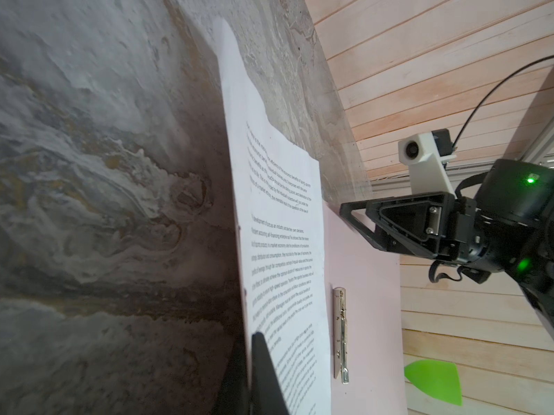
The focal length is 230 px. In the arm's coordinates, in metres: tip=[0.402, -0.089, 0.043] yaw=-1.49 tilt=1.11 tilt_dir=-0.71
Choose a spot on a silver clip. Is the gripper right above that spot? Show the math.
Silver clip: at (339, 291)
Spot straight below the gripper: (193, 336)
Offset right in the image ≈ 0.210 m
Offset up in the image ≈ 0.003 m
Image right, in the arm's axes = (cos(yaw), sin(yaw)) = (cos(-1.49), sin(-1.49)) = (0.081, -0.997)
Image up, in the arm's axes = (-sin(yaw), cos(yaw)) = (0.997, 0.081)
Move = offset right × image right + offset up × image up = 0.210 × (0.081, -0.997) + 0.003 × (0.997, 0.081) = (0.020, -0.209) m
Goal = tip + move = (0.402, -0.089) + (0.020, -0.209) = (0.422, -0.298) m
Length of the move = √(0.020² + (-0.209)²) = 0.210 m
Lined up (within 0.02 m)? 0.210 ≥ 0.02, so no
